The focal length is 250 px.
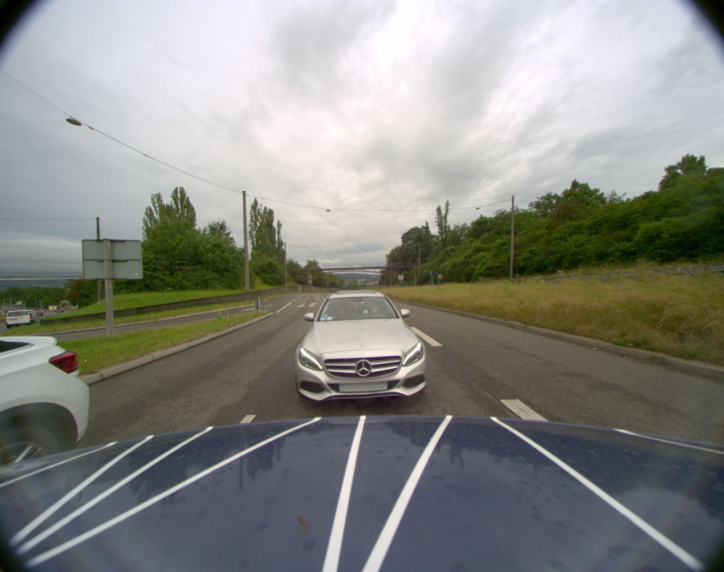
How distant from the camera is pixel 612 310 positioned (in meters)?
6.00

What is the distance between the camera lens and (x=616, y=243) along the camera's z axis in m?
22.7

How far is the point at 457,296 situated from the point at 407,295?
754cm

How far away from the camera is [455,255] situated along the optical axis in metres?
55.9

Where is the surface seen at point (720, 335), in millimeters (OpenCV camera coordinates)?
(5679, 787, 3990)

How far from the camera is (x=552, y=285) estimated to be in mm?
11331

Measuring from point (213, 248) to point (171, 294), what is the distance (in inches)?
341

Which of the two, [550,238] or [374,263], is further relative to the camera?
[374,263]

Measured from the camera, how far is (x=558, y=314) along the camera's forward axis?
7700mm

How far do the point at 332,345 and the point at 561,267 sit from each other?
32.5 metres

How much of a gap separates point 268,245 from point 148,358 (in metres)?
79.1

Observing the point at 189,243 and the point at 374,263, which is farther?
the point at 374,263

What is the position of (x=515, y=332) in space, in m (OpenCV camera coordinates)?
(4.93, 1.49, 8.12)

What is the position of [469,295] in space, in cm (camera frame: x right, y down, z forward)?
(620, 53, 1461)

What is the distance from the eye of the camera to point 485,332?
836cm

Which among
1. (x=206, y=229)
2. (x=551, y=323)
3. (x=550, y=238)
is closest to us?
(x=551, y=323)

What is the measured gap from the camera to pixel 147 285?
26.1 metres

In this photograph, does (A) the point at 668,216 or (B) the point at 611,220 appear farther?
(B) the point at 611,220

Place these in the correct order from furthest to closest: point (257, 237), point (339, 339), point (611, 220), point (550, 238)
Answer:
point (257, 237) → point (550, 238) → point (611, 220) → point (339, 339)

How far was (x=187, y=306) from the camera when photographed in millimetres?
20724

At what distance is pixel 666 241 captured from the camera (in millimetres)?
18645

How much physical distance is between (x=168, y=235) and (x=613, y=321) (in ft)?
127

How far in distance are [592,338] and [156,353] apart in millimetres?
10765
